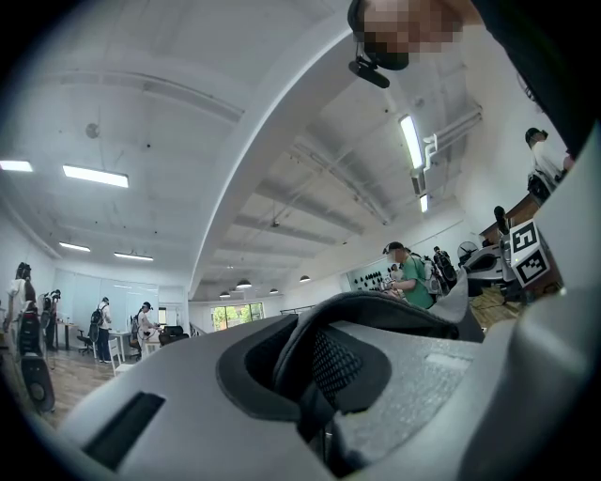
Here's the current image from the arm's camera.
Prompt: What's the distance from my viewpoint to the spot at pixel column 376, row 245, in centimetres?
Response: 540.5 centimetres from the camera.

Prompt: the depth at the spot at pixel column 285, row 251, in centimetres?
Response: That's 608.0 centimetres.

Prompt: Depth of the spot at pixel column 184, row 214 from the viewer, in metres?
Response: Somewhere near 2.913 metres.

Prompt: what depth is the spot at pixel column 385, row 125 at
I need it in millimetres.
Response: Roughly 1757 millimetres from the viewpoint.

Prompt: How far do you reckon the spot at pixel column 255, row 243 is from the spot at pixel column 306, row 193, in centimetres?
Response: Straight line: 285.7 centimetres.

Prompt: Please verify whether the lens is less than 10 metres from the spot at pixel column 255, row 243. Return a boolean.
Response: true

